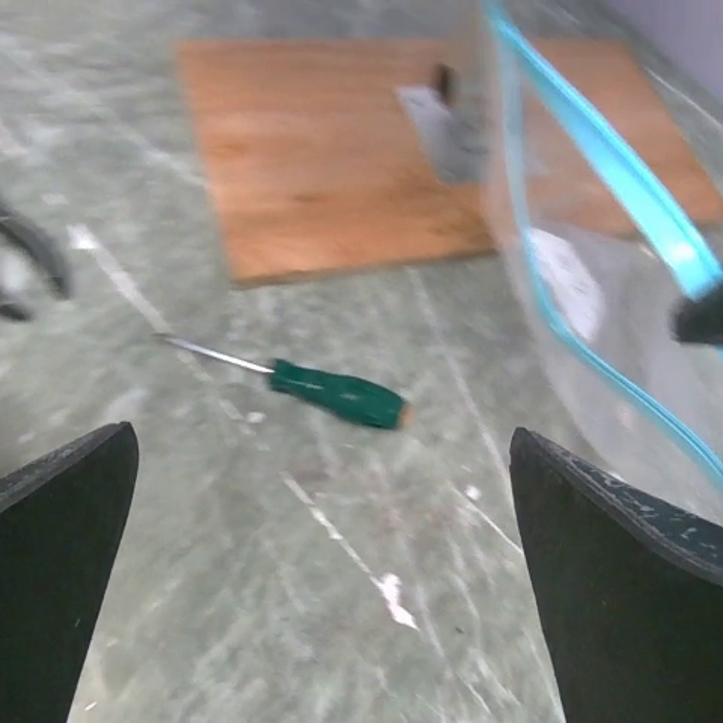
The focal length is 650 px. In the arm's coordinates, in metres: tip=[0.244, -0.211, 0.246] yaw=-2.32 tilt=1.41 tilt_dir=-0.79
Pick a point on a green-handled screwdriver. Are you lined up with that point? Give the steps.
Green-handled screwdriver: at (351, 398)
Going straight down, the gripper lands at: (237, 607)
Offset right in the image: about 0.055 m
Offset up in the image: about 0.117 m
Image right, in the arm's axes = (cos(yaw), sin(yaw)) = (cos(-2.32), sin(-2.32)) = (-0.681, -0.732)
Image up, in the arm's axes = (-sin(yaw), cos(yaw)) = (0.732, -0.681)
Move = offset right * image right + offset up * image up = 0.055 * (-0.681, -0.732) + 0.117 * (0.732, -0.681) = (0.048, -0.120) m
Goal = tip + move = (0.244, -0.211) + (0.048, -0.120) = (0.292, -0.331) m
Distance to move = sqrt(0.048^2 + (-0.120)^2) = 0.129 m
Lined up (within 0.02 m)? 0.129 >= 0.02, so no
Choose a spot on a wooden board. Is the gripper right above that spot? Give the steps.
Wooden board: at (333, 202)
Going straight down, the gripper lands at: (237, 607)
Offset right in the image: about 0.042 m
Offset up in the image: about 0.272 m
Image right, in the arm's axes = (cos(yaw), sin(yaw)) = (cos(-2.32), sin(-2.32)) = (-0.681, -0.732)
Image up, in the arm's axes = (-sin(yaw), cos(yaw)) = (0.732, -0.681)
Move = offset right * image right + offset up * image up = 0.042 * (-0.681, -0.732) + 0.272 * (0.732, -0.681) = (0.171, -0.216) m
Goal = tip + move = (0.244, -0.211) + (0.171, -0.216) = (0.415, -0.427) m
Distance to move = sqrt(0.171^2 + (-0.216)^2) = 0.275 m
Lined up (within 0.02 m)? 0.275 >= 0.02, so no
